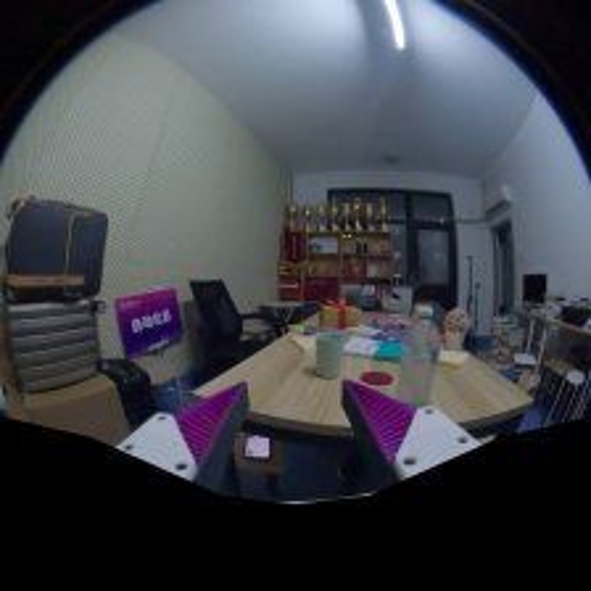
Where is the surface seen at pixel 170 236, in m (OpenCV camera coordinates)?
(-1.018, -0.466, 1.610)

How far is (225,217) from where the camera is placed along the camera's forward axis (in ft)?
7.448

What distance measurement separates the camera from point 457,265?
10.262 ft

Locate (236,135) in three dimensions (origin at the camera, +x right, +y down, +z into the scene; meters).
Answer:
(-0.712, -1.853, 2.156)

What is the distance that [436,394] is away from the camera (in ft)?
1.534

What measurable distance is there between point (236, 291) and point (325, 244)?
1712 mm

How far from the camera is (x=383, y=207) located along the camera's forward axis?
11.055 feet

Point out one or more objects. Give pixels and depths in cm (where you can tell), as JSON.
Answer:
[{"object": "pale green cup", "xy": [328, 354], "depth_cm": 57.7}, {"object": "small dark box", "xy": [257, 449], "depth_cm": 93.2}, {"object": "black office chair", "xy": [220, 315], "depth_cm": 182.2}, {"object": "purple screen", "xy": [149, 323], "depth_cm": 142.8}, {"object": "long wooden table", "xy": [304, 397], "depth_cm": 49.2}, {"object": "clear bottle", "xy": [420, 354]}]

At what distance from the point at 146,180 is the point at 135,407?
149.7 cm

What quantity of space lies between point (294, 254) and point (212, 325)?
2.227 m

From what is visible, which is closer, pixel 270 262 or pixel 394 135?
pixel 394 135

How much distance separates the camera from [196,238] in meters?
1.917

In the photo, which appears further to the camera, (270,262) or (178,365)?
(270,262)

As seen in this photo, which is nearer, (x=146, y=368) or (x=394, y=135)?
(x=146, y=368)

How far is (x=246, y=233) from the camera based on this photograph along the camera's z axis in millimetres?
2692

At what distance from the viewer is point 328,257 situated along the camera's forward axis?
3.597 metres

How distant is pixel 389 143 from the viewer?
8.290 feet

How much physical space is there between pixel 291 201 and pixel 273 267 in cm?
128.2
